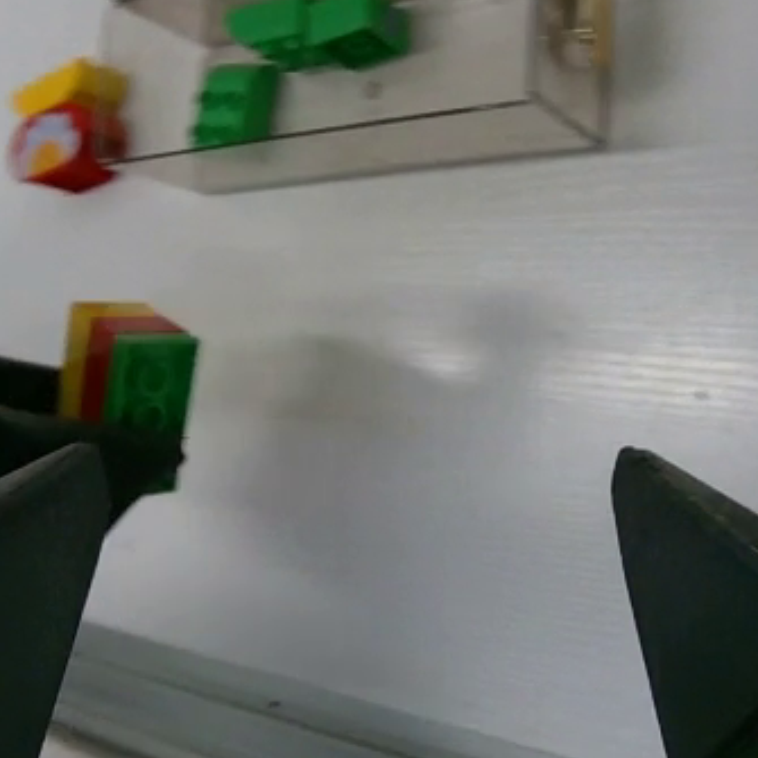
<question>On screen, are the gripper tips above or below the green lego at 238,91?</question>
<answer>below</answer>
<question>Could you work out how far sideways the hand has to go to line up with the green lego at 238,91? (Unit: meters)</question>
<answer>left: 0.067</answer>
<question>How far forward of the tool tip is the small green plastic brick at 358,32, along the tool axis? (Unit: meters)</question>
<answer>0.259</answer>
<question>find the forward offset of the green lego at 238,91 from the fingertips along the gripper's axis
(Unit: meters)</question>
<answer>0.279</answer>
